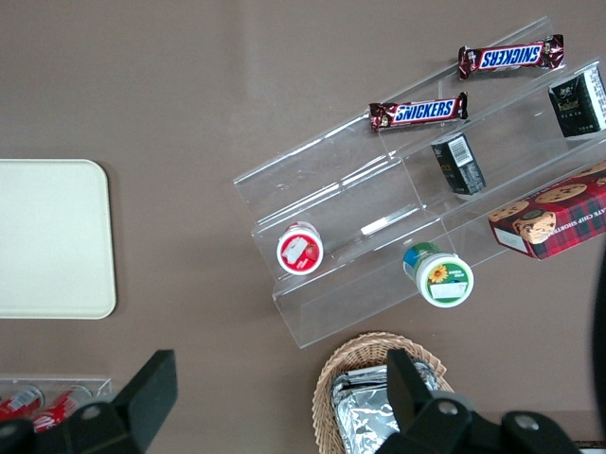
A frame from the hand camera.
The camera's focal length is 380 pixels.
Say which is nearer to the lens: the spot at (413, 268) or the spot at (233, 152). Tell me briefly.
That's the spot at (413, 268).
Camera distance of the spot at (249, 17)? Tell me briefly.
It's 535 mm away.
Let me know the depth of the spot at (116, 120). Tell me briefly.
Looks like 561 mm.
Length of the straight line joining the spot at (233, 152) and the spot at (116, 120)? Tell me briefly.
Approximately 178 mm.
What is the depth value of the spot at (281, 99)? Tell me briefly.
Maybe 551 mm.
